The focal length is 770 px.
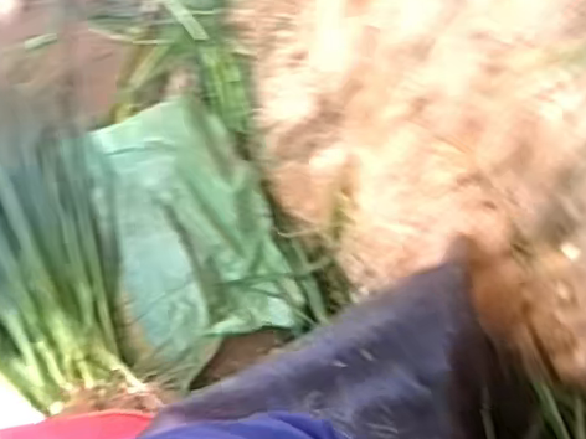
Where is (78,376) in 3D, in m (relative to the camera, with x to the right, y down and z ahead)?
(-0.292, 0.214, 1.043)

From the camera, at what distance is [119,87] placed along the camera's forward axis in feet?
4.579

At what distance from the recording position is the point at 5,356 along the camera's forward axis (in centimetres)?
103.2

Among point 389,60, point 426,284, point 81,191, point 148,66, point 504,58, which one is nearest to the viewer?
point 426,284

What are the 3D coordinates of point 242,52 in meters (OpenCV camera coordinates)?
(-0.091, -0.302, 1.388)

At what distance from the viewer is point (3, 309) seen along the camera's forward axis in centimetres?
108.5

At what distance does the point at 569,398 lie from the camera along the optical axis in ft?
2.631

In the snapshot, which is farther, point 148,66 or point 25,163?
point 148,66

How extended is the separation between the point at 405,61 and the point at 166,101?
1.834ft

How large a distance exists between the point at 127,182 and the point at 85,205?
78mm

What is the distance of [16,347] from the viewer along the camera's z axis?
3.431ft

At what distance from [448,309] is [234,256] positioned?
1.988 ft

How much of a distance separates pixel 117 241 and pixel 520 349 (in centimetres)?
67.2

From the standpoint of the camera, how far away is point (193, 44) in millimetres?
1385

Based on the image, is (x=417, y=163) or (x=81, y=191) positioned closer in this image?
(x=417, y=163)

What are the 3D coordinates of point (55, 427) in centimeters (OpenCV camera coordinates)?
(-20.5, 18.0, 66.1)

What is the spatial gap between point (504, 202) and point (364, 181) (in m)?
0.235

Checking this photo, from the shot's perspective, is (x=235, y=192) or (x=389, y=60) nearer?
(x=389, y=60)

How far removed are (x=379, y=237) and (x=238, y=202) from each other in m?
0.282

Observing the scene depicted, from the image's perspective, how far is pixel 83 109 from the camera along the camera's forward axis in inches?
54.63

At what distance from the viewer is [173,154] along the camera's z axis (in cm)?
124.8

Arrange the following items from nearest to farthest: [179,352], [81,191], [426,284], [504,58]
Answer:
[426,284], [504,58], [179,352], [81,191]

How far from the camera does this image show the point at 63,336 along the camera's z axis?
1.076 meters
